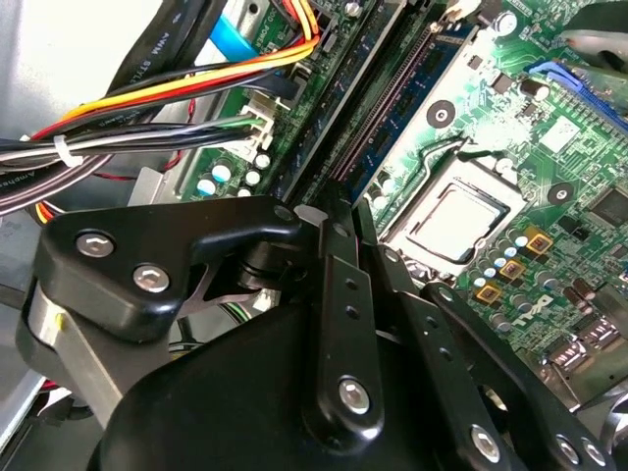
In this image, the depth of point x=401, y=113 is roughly 14.9 cm.
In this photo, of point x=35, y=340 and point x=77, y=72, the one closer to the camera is point x=35, y=340.
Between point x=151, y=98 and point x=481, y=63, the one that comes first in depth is point x=151, y=98.
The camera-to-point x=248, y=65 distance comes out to 10.9 cm.
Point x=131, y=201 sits 18.6 cm from the camera.
